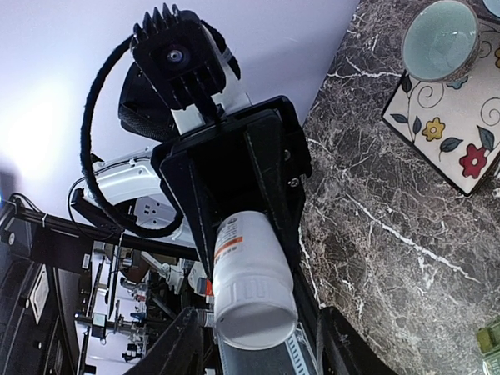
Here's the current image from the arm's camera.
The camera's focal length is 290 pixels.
Q: in the end effector's frame, how should the end effector translate to align with the bowl at pixel (442,39)? Report lengths in mm. A rough figure will do.

238 millimetres right, 122 millimetres up

I'd like the distance from the camera to the bowl at pixel (442,39). Report lengths in mm. A rough figure will do.

291 millimetres

